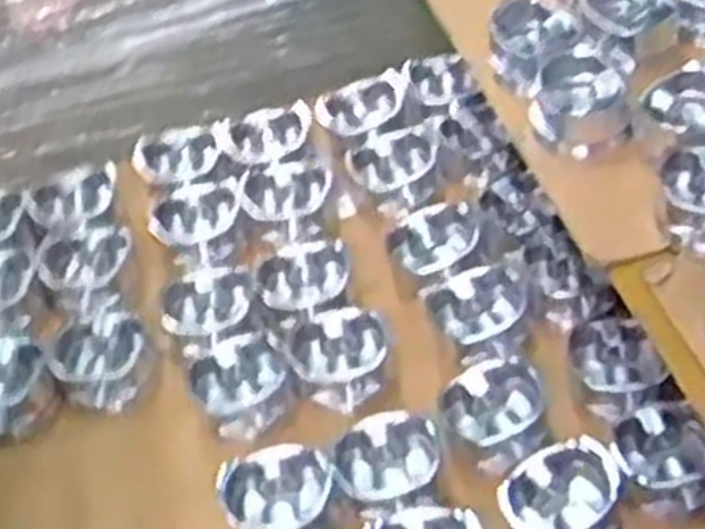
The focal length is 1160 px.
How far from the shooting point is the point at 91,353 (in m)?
0.879

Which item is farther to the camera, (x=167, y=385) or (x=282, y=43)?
(x=282, y=43)

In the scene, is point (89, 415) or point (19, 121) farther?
point (19, 121)

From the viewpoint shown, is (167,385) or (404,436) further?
(167,385)

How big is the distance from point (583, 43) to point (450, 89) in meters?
0.196

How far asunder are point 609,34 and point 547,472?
34.6cm

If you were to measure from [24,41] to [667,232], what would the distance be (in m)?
0.567

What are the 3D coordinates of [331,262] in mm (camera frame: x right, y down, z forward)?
(-16, -2, 921)

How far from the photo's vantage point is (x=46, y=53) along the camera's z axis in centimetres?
100.8

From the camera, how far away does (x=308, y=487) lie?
2.597 ft

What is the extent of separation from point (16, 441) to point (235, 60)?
40.0 centimetres

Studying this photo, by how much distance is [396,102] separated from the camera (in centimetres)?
102.7

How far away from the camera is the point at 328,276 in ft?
3.013

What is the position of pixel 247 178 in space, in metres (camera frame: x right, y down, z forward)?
(-0.088, -0.073, 0.974)

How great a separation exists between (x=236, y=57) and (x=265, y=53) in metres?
0.027

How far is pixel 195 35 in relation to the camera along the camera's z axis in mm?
1041

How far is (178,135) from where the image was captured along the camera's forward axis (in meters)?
1.022

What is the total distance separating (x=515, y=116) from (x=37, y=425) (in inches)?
17.07

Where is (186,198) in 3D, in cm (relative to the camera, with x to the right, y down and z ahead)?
(-14.1, -5.6, 98.3)

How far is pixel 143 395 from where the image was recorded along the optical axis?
0.898 metres

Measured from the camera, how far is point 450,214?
0.924 meters

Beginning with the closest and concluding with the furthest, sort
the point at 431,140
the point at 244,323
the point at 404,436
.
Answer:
1. the point at 404,436
2. the point at 244,323
3. the point at 431,140

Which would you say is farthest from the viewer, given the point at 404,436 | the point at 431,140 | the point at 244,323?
the point at 431,140
